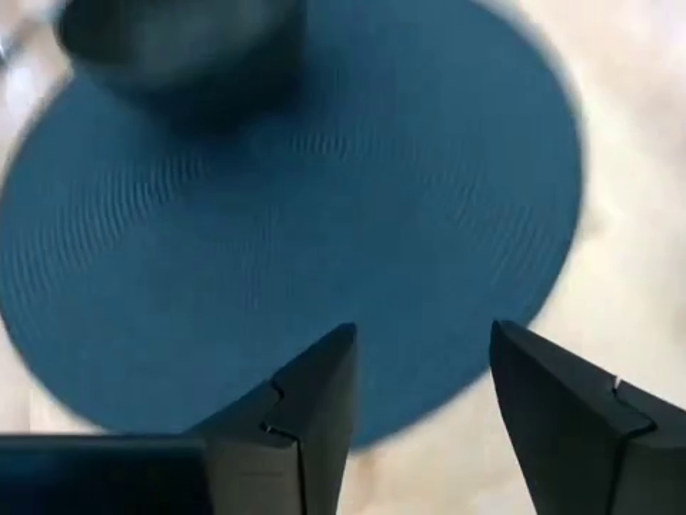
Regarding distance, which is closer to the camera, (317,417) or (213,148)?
(317,417)

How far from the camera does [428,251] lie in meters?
0.251

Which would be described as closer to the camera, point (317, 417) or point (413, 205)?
point (317, 417)

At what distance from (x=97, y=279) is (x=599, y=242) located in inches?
11.30

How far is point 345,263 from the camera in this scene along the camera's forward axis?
0.849 feet

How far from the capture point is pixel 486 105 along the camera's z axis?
284 mm

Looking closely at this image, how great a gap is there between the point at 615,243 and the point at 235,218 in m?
0.216

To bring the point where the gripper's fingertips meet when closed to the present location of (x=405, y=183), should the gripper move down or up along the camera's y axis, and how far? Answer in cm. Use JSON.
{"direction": "up", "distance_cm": 6.3}

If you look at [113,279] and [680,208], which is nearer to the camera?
[680,208]

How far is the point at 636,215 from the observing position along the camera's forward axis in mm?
238

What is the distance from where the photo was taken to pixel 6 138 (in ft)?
1.189

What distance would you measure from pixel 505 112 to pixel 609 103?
2.48 inches

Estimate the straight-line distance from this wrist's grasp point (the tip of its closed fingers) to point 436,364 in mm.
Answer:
125

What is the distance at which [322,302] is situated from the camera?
0.825 ft

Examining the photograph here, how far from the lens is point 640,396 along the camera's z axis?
6.5 cm

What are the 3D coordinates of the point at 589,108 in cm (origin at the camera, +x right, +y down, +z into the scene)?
(15.0, -9.1, 27.1)

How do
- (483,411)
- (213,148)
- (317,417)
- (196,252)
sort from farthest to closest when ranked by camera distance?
1. (213,148)
2. (196,252)
3. (483,411)
4. (317,417)

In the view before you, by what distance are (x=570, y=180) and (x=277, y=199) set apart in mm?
171

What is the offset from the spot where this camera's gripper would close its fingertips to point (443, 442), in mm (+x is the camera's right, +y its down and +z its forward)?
(29, 68, 105)

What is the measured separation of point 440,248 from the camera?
25.0 centimetres

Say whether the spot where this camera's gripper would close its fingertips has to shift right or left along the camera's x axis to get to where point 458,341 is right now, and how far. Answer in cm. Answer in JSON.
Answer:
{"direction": "right", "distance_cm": 3.9}

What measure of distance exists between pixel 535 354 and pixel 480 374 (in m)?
0.145

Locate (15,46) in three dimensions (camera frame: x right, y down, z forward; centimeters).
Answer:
(-27.4, -17.7, 40.8)

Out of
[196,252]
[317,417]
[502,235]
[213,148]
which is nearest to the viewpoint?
[317,417]

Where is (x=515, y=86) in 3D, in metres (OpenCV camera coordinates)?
(0.109, -0.108, 0.285)

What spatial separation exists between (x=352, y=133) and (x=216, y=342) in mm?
151

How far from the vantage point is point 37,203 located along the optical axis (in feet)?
1.069
